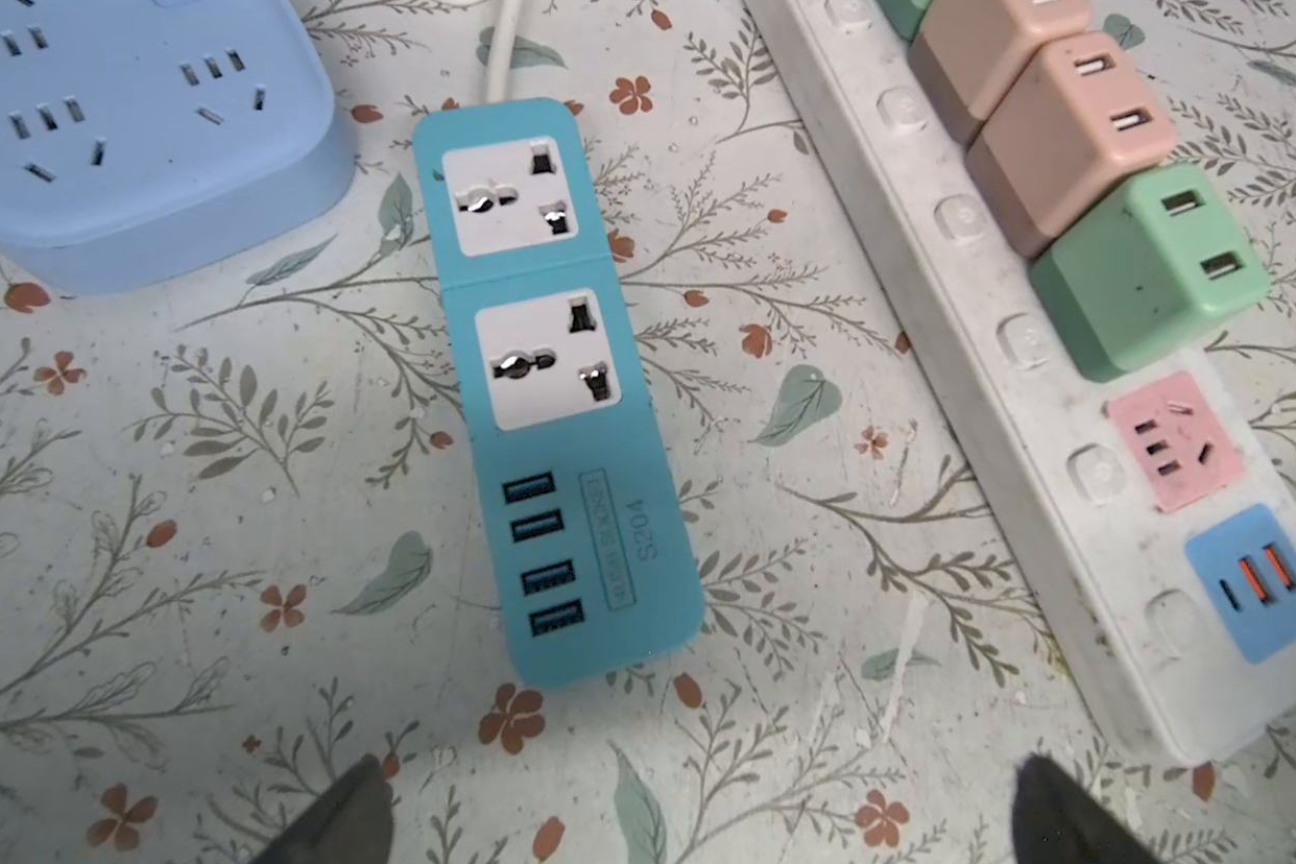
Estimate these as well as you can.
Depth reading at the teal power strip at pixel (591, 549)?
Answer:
In camera coordinates, the teal power strip at pixel (591, 549) has a depth of 17.8 cm.
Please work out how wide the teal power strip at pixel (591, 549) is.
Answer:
The teal power strip at pixel (591, 549) is roughly 4.8 cm across.
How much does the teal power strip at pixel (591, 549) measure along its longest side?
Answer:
The estimated length of the teal power strip at pixel (591, 549) is 15.6 cm.
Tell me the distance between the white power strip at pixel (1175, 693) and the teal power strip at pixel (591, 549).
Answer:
The vector from the white power strip at pixel (1175, 693) to the teal power strip at pixel (591, 549) has a length of 16.0 cm.
